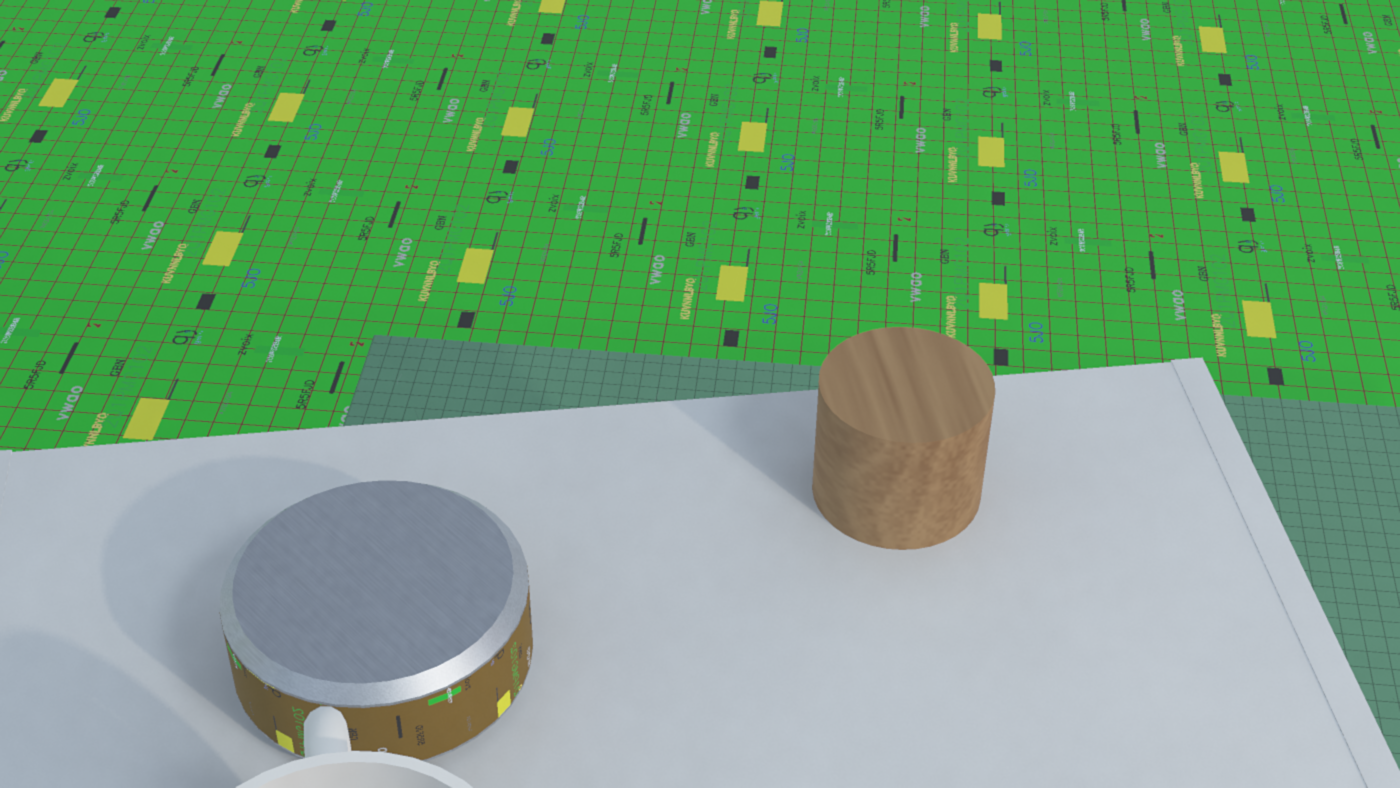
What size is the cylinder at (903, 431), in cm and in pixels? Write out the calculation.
True size ≈ 6.9 cm
Endpoints: (896, 549), (910, 327)
Size in pixels = sqrt((910 - 896)^2 + (549 - 327)^2) = 222 px
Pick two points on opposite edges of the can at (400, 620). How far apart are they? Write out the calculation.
True size ≈ 8.4 cm
Endpoints: (220, 616), (531, 624)
Size in pixels = sqrt((531 - 220)^2 + (624 - 616)^2) = 311 px
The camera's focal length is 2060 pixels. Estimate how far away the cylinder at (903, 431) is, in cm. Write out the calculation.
Distance from the camera = focal length * true size / size in pixels = 2060 * 6.9 / 222 = 64.0 cm
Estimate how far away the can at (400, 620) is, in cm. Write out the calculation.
Distance from the camera = focal length * true size / size in pixels = 2060 * 8.4 / 311 = 55.6 cm
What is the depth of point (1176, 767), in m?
0.565
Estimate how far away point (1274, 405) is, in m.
1.206
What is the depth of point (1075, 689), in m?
0.586
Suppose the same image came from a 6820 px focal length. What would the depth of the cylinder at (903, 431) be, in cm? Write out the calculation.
Distance from the camera = focal length * true size / size in pixels = 6820 * 6.9 / 222 = 212.0 cm
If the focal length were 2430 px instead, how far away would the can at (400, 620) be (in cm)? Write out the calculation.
Distance from the camera = focal length * true size / size in pixels = 2430 * 8.4 / 311 = 65.6 cm
